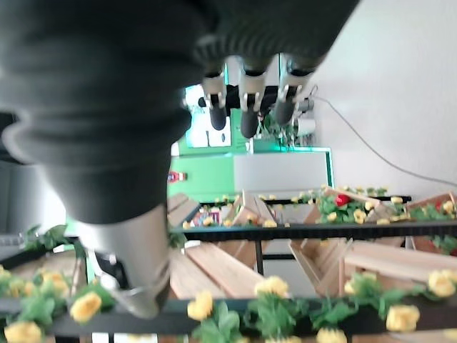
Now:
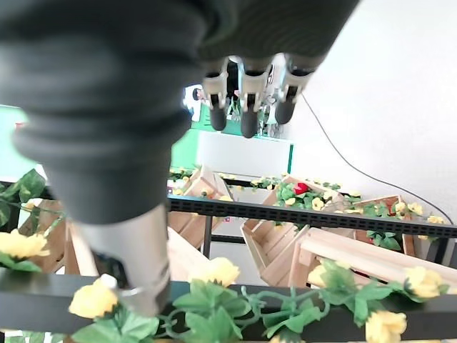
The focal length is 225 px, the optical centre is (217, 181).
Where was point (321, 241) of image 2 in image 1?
[363, 253]
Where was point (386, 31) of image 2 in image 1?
[402, 32]
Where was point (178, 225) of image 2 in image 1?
[232, 250]
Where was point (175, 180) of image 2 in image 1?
[220, 208]
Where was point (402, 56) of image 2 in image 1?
[423, 53]
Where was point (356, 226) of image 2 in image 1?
[401, 234]
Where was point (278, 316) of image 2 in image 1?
[320, 314]
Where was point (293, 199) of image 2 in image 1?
[334, 214]
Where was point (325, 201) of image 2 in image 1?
[368, 211]
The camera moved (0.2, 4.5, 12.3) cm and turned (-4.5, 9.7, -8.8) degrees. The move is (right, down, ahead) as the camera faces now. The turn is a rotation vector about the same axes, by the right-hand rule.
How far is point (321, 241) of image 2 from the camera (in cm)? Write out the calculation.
Same point in image 1: (363, 253)
Lens distortion: small
With the camera's turn undone = (363, 253) rotated by (4.5, -9.7, 8.8) degrees = (302, 245)
Shift in x = 302 - 321 = -19 px
Pixels from centre = 302 - 217 = 85 px
Depth = (focal length * move right - pixels from centre * move ahead) / shift = (225 * 0.2 - 85 * 12.3) / (-19) = (45 - 1045.5) / (-19) = -1000.5 / (-19) = 52.7 cm
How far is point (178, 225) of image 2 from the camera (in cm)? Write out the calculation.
Same point in image 1: (232, 250)
Lens distortion: small
With the camera's turn undone = (232, 250) rotated by (4.5, -9.7, 8.8) degrees = (185, 230)
Shift in x = 185 - 178 = 7 px, too small to triangulate
Depth by eye: about 83.0 cm
